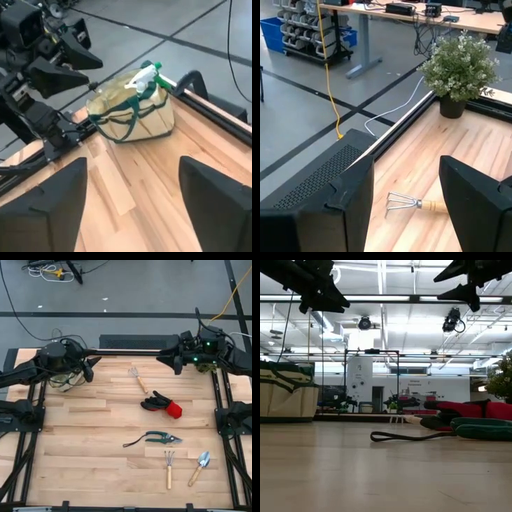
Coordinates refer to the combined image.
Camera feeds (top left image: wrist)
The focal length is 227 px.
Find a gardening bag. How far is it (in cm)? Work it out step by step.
Pixel: (131, 111)
Opposite edges: (88, 115), (168, 99)
Apparent span = √((168 − 88)² + (115 − 99)²) = 82 px
True span ≈ 18.8 cm
Depth = focal length × true span ÷ apparent span = 227 × 18.8 ÷ 82 = 52.0 cm
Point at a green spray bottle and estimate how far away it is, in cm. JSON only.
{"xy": [146, 75], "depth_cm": 50.2}
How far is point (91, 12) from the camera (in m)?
5.396
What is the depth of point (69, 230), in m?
0.077
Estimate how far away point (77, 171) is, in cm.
8.4
